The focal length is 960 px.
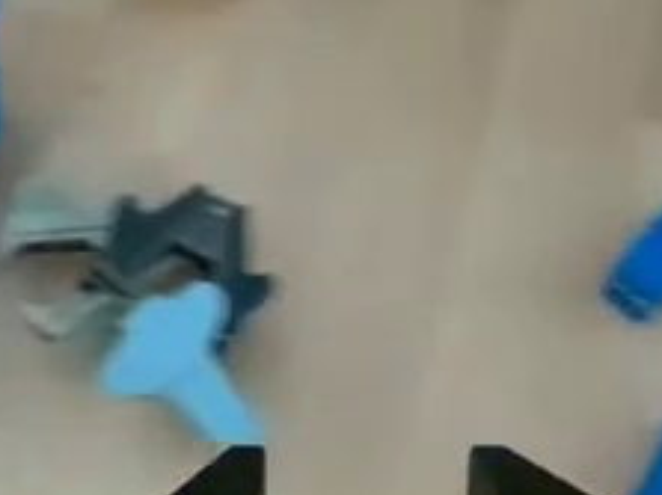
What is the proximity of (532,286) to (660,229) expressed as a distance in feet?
0.132

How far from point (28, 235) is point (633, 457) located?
18.8 cm

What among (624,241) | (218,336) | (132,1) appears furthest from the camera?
(132,1)

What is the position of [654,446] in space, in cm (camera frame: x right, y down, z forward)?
(9.3, 5.8, 27.9)

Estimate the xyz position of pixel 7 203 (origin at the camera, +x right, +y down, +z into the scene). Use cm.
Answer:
(-10.7, -1.5, 31.2)

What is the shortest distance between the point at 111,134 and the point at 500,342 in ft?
0.476

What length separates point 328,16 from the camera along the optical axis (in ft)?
1.136

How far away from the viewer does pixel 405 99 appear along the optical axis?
1.086 feet

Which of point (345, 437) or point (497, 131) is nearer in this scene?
point (345, 437)

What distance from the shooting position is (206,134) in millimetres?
325

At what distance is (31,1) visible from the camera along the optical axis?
1.144 feet

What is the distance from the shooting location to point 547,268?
30.4cm

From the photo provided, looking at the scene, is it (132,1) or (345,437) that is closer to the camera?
(345,437)

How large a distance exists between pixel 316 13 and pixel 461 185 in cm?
8.4

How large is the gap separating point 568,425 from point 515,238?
0.062m

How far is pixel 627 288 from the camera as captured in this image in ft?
0.940

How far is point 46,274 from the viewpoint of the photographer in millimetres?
302

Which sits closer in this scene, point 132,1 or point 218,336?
point 218,336

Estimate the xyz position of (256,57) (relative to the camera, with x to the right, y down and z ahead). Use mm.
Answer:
(-26, -65, 338)

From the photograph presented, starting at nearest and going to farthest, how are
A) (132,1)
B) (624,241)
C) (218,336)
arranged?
(218,336), (624,241), (132,1)

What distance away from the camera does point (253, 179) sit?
0.317m

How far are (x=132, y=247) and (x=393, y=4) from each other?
5.46 inches

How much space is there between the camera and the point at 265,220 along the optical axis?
311 millimetres
